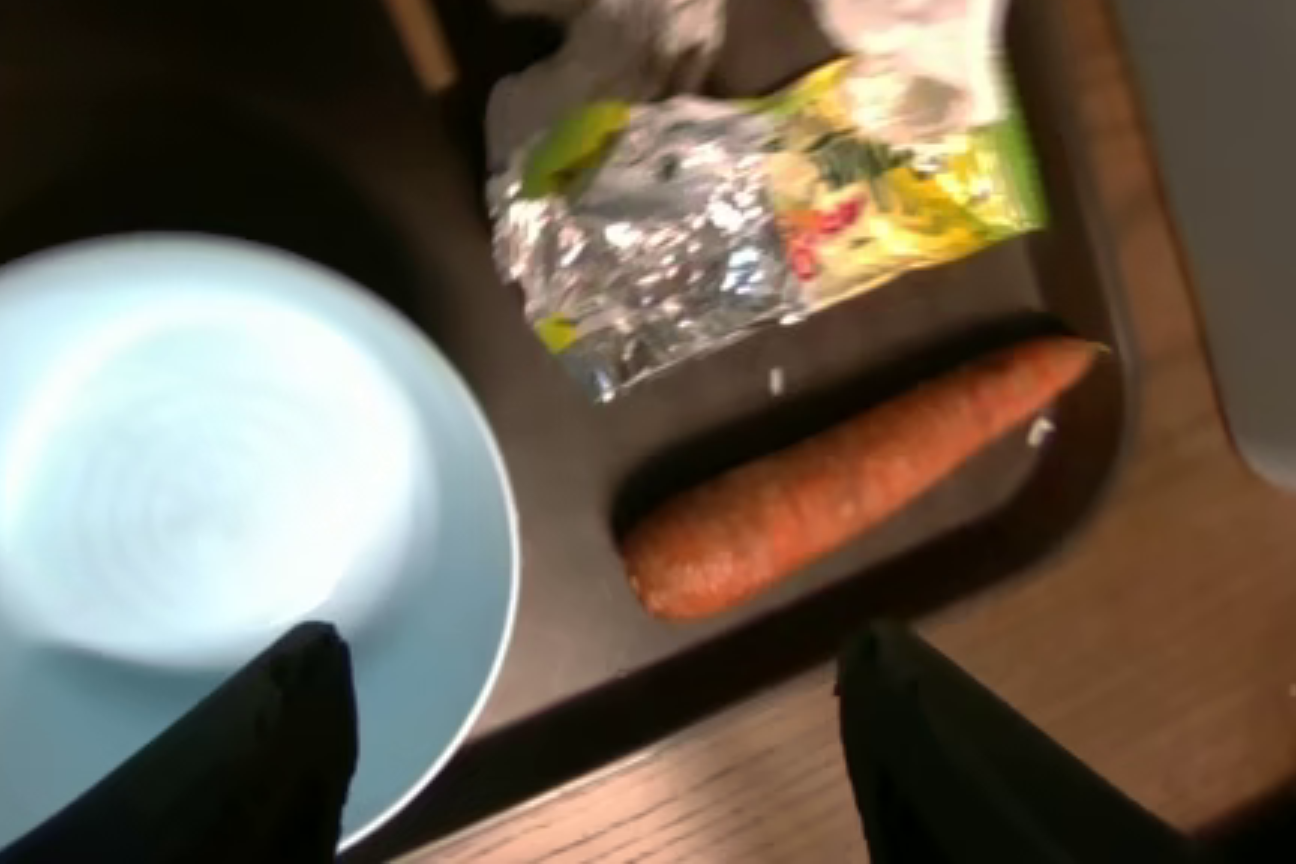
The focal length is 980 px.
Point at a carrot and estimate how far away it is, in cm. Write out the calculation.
Pixel: (751, 523)
Opposite edges: (845, 425), (889, 514)
Span in pixels = √((889 − 845)² + (514 − 425)²) = 99 px
Actual span ≈ 2.2 cm
Distance = focal length × actual span / span in pixels = 980 × 2.2 / 99 = 21.8 cm
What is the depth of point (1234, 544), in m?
0.280
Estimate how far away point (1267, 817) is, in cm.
29.0
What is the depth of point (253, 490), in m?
0.213
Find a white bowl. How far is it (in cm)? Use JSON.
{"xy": [157, 460], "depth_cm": 20.9}
